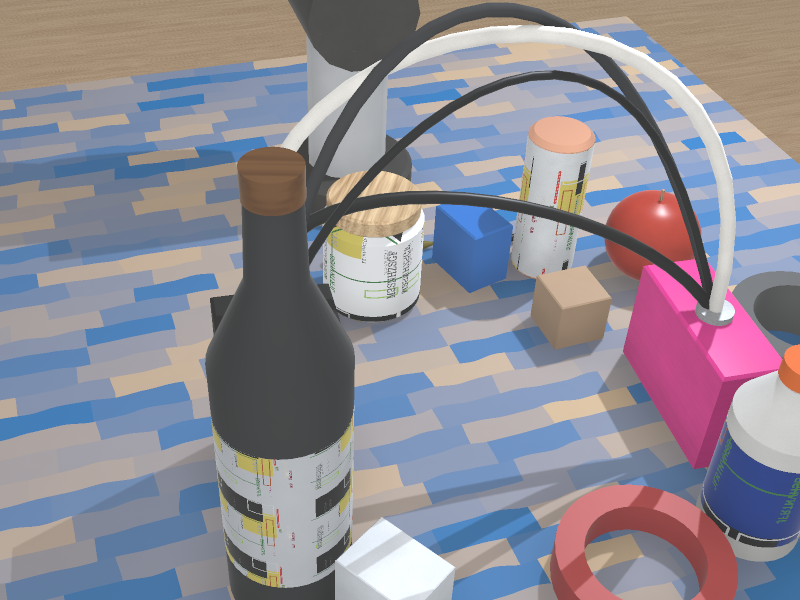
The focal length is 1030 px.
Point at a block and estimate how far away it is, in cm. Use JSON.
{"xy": [472, 244], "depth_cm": 83.2}
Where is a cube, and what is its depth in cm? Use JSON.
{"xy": [570, 307], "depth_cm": 78.9}
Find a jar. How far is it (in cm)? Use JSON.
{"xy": [374, 252], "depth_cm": 77.8}
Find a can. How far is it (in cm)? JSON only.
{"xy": [552, 186], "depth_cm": 81.6}
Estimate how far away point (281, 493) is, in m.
0.537
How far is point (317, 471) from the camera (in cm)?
53.5
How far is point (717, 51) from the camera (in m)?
2.645
